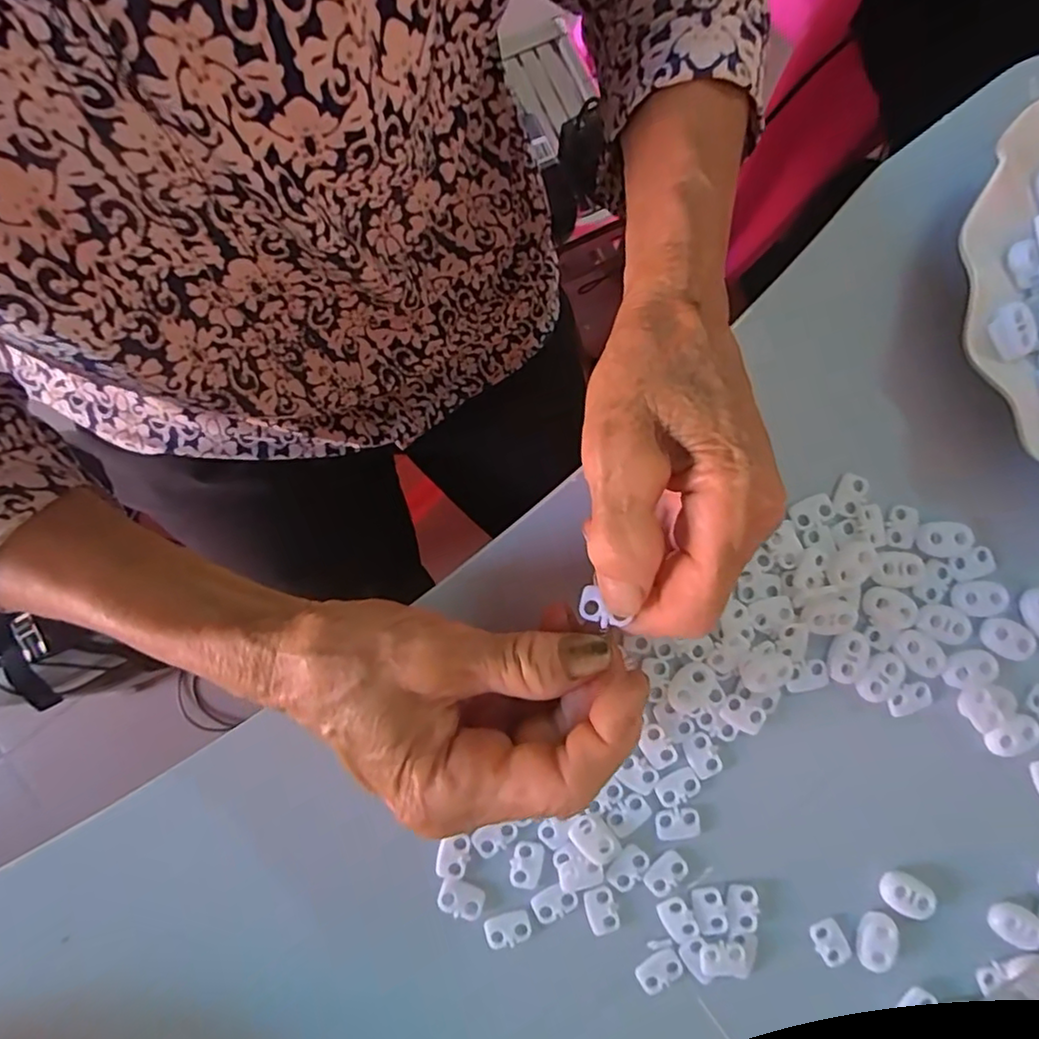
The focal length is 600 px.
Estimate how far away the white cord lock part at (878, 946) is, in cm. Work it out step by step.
Opposite edges: (877, 911), (877, 973)
True span ≈ 2.6 cm
Span in pixels = 973 - 911 = 62 px
Depth = focal length * true span / span in pixels = 600 * 2.6 / 62 = 25.2 cm
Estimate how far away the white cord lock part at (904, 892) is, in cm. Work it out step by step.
Opposite edges: (880, 878), (935, 912)
True span ≈ 2.6 cm
Span in pixels = sqrt((935 - 880)^2 + (912 - 878)^2) = 65 px
Depth = focal length * true span / span in pixels = 600 * 2.6 / 65 = 24.0 cm
